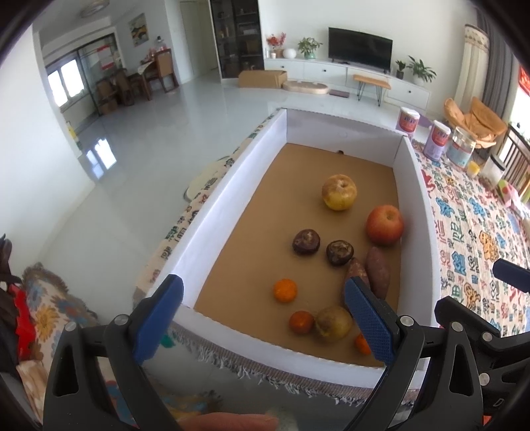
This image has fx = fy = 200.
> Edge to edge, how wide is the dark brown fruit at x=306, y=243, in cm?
4 centimeters, roughly.
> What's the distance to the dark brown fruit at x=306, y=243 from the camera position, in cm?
It's roughly 30 centimeters from the lens.
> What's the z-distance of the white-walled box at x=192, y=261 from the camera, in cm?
Depth: 24 centimeters.
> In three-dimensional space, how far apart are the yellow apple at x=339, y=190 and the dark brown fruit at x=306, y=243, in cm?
About 11 centimeters apart.
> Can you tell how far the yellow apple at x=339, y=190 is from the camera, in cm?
It's 32 centimeters away.
